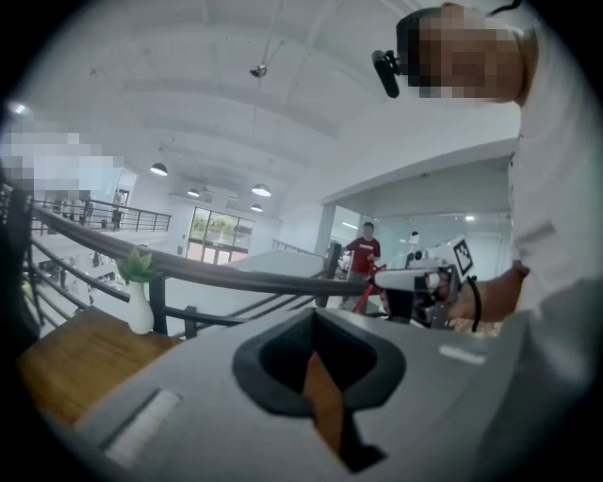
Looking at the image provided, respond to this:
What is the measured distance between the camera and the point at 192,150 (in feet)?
13.486

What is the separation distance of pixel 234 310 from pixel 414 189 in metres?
4.745

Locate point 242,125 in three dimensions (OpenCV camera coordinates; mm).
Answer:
(-1734, -3188, 3137)

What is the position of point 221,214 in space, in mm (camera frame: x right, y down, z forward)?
(-4166, -1302, 6487)

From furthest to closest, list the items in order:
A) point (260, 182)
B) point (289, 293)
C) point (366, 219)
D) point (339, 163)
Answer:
point (260, 182), point (366, 219), point (339, 163), point (289, 293)

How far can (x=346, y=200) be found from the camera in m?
4.059

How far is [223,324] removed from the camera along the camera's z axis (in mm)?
552

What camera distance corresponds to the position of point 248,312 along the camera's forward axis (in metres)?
2.131

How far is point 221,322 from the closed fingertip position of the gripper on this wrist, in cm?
67.4

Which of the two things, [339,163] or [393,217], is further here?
[393,217]

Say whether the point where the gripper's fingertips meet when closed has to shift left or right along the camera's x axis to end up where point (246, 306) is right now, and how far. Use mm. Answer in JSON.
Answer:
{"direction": "left", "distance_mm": 970}

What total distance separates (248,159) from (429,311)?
6.035m

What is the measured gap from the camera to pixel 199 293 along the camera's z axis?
6.095 feet

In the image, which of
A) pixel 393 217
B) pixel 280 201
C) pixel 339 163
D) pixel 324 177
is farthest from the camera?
pixel 280 201

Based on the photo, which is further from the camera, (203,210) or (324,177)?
(203,210)

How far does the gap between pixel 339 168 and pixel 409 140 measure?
5.388 ft

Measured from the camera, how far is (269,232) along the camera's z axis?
6997 millimetres

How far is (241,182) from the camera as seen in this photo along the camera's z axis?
6186mm

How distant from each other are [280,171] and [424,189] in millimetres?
4865

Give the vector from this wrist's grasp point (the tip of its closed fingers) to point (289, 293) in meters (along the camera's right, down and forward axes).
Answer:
(-0.083, 0.206, 0.556)

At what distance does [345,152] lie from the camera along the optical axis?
8.925 feet

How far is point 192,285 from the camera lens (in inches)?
72.69

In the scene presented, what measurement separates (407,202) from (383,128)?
2256mm

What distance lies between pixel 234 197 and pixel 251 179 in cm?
124.0

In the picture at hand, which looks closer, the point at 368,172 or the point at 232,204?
the point at 368,172

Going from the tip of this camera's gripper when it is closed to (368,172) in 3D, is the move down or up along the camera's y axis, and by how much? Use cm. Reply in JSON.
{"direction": "up", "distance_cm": 111.0}

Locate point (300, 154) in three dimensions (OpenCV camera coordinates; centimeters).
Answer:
(-16.0, -275.9, 419.3)
